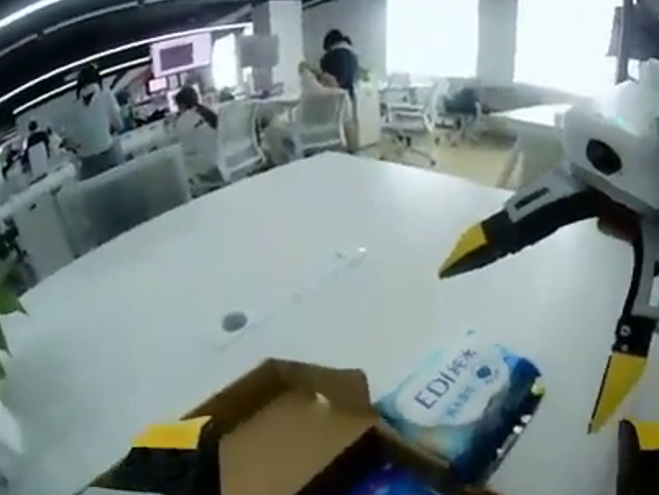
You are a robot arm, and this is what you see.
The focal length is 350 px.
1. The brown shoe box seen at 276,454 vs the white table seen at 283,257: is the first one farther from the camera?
no
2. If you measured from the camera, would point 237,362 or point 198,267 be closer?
point 237,362
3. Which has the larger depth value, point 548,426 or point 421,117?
point 421,117
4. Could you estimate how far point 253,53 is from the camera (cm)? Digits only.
335.3
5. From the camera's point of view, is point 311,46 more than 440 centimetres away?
yes
